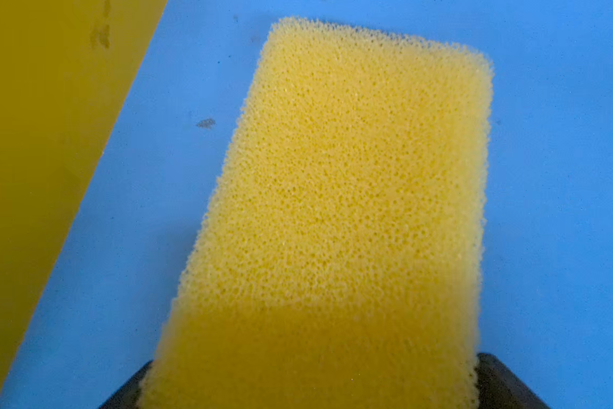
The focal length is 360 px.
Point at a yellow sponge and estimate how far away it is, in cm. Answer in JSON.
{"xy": [349, 207], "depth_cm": 9.1}
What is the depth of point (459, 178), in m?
0.095
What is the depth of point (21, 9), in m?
0.091
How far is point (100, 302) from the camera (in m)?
0.107
